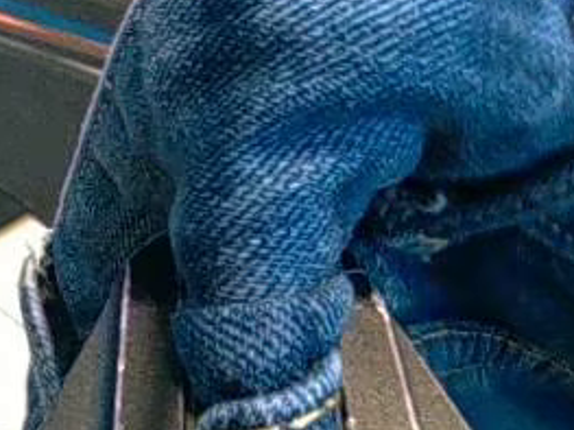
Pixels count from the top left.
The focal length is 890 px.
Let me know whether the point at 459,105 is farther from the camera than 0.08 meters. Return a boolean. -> True
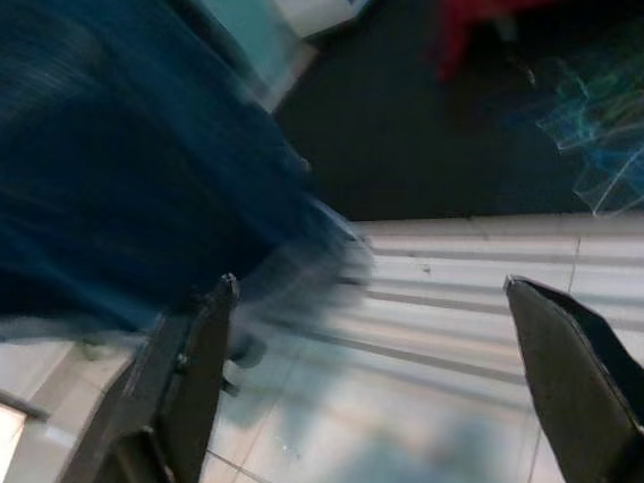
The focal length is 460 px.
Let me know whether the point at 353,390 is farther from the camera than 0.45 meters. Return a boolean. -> True
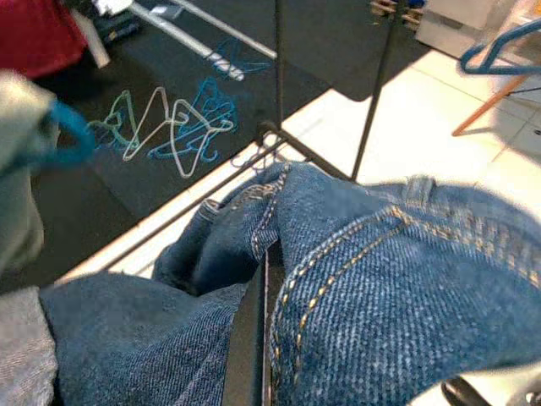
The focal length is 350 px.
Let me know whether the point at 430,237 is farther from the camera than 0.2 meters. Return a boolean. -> False
